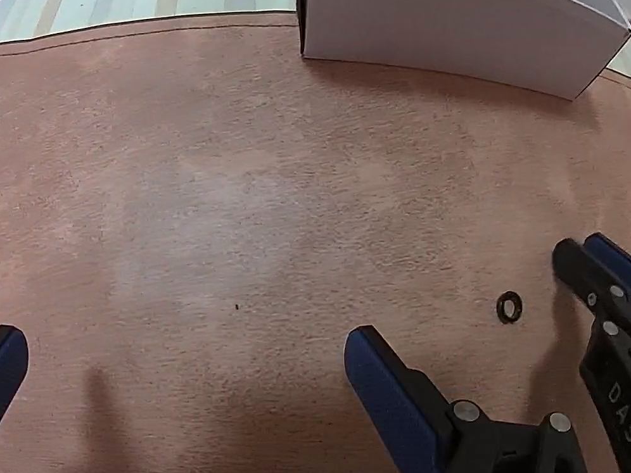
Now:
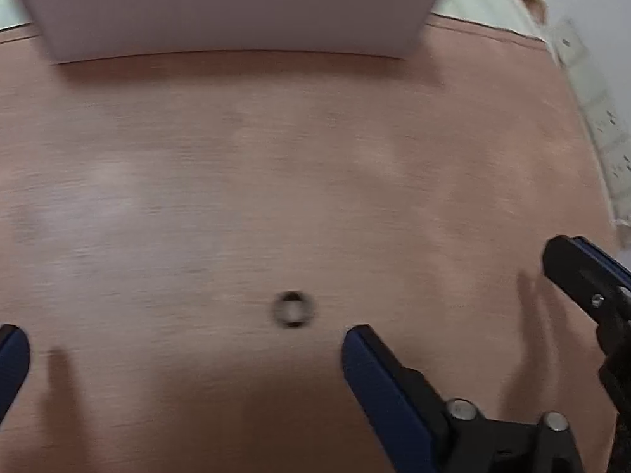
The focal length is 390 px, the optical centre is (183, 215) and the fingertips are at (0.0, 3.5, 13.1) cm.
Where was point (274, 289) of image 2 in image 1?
[497, 289]
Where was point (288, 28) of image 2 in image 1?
[503, 65]
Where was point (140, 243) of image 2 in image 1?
[402, 239]
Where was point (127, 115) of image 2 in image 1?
[383, 120]
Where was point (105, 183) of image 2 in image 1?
[370, 181]
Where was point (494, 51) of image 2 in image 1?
[629, 100]
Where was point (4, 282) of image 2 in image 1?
[268, 266]
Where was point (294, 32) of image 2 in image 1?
[506, 69]
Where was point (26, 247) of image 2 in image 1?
[293, 234]
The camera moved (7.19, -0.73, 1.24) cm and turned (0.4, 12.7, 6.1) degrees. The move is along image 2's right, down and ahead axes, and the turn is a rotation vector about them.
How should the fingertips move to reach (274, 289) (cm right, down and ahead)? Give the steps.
In image 1: (497, 289)
Lens distortion: too large to triangulate
Depth: about 13.7 cm
Right of the camera = (x - centre x) * depth / focal length = (274 - 183) * 13.7 / 390 = 3.2 cm
Down from the camera = (y - centre y) * depth / focal length = (289 - 215) * 13.7 / 390 = 2.6 cm
Offset = (right, down, depth) - fingertips = (3.2, 2.6, 13.7) - (0.0, 3.5, 13.1) = (3.2, -0.9, 0.6) cm
Would closing now pinch that exact spot? maybe
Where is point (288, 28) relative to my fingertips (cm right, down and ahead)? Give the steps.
In image 1: (503, 65)
Lens distortion: too large to triangulate
Depth: about 15.3 cm
Right of the camera: about 4.6 cm
Down from the camera: about -8.3 cm
Offset = (right, down, depth) - fingertips = (4.6, -8.3, 15.3) - (0.0, 3.5, 13.1) = (4.6, -11.8, 2.2) cm
Would closing now pinch that exact spot? no
